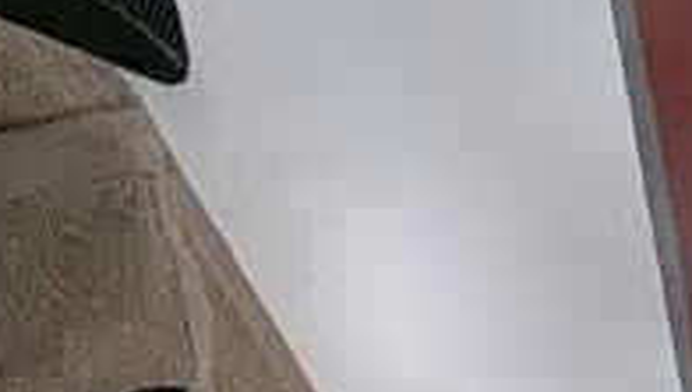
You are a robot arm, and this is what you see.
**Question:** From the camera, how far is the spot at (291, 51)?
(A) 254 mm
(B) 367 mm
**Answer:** (A) 254 mm

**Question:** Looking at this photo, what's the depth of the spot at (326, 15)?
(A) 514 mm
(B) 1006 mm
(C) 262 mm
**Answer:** (C) 262 mm

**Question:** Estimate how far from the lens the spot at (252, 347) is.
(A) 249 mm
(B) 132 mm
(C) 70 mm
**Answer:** (A) 249 mm

